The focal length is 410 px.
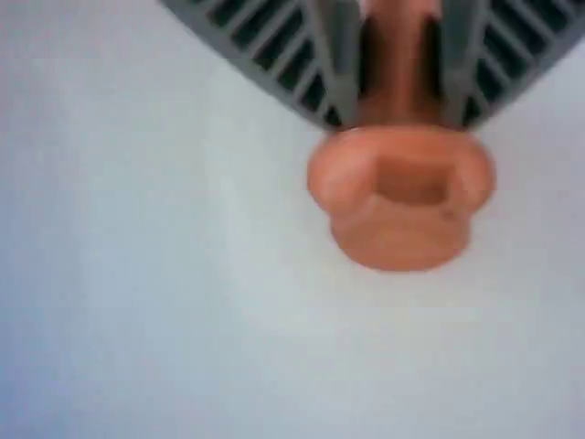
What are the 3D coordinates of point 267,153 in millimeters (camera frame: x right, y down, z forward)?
(-8, -22, 134)

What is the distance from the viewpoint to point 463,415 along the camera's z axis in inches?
6.80

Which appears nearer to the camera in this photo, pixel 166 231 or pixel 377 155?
pixel 377 155

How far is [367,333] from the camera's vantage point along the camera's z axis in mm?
159

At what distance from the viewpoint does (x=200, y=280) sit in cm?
15.2

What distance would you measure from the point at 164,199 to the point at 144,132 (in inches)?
0.91

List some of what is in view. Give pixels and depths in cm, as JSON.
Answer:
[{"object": "bolt", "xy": [403, 197], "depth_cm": 7.3}]

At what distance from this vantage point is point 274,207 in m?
0.14

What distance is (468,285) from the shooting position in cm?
15.0

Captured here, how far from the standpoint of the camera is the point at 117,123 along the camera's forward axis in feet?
0.43

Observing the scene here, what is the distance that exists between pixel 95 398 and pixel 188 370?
0.142ft

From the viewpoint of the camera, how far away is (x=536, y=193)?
136 mm

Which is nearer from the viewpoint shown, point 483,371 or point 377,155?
point 377,155

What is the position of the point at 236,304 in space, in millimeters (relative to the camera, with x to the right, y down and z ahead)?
(-21, 32, 155)

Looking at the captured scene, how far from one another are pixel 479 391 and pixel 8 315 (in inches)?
7.41

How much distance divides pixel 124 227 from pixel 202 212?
0.03 metres

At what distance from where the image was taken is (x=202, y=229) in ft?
0.47
